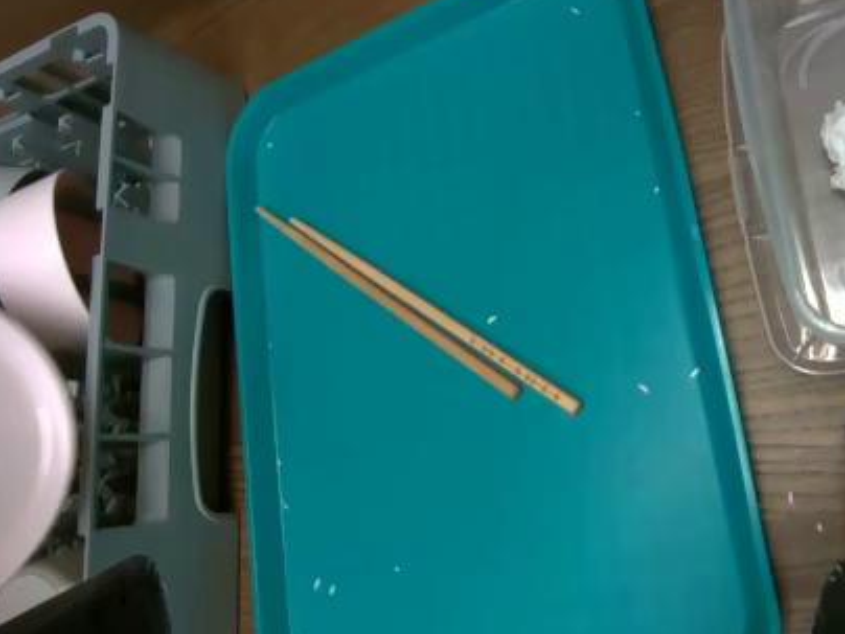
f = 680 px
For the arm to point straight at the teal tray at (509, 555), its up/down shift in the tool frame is 180 millimeters down.
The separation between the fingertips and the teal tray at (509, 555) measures 278 millimeters.
